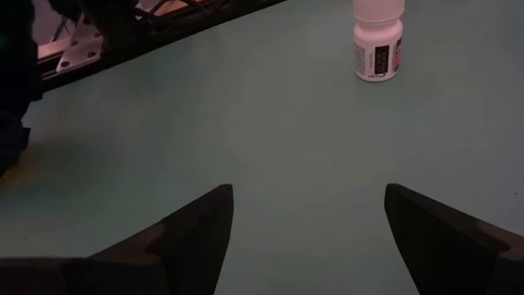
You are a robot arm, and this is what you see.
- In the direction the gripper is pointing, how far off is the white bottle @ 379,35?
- 114 millimeters in the pointing direction.
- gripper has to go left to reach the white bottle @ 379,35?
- No
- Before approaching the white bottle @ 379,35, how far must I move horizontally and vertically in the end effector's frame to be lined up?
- It's 55 millimeters right and 61 millimeters up.
